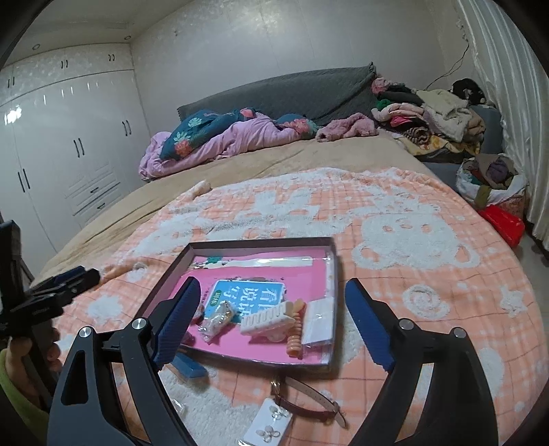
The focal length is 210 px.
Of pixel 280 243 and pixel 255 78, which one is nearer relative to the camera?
pixel 280 243

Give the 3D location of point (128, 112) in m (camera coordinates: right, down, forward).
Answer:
(-1.941, -1.530, 2.038)

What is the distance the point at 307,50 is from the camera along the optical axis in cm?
154.8

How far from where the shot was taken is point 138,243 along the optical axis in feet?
1.91

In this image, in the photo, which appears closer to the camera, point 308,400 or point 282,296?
point 308,400

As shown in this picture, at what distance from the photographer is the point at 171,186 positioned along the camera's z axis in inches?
45.54

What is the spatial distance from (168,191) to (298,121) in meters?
1.01

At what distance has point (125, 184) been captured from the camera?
213.7 centimetres

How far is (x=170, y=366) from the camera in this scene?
8.89 inches

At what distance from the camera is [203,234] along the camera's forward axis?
53.0cm

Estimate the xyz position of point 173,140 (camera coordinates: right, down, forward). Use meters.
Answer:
(-0.757, -0.646, 1.382)

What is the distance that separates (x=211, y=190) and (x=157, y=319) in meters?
0.85

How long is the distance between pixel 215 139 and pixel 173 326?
157.9 cm

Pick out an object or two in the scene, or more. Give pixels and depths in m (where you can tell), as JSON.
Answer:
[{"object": "orange blanket", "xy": [412, 274], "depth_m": 0.275}, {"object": "bed", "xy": [281, 165], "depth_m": 0.974}, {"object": "rumpled quilt", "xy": [220, 137], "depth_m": 1.446}, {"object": "wardrobe", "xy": [69, 144]}, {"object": "brown-strapped watch", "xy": [305, 403], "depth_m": 0.167}]

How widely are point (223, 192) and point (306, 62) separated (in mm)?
1794

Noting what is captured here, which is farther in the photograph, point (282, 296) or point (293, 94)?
point (293, 94)

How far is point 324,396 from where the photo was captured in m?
0.17

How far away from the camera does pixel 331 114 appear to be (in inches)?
66.87
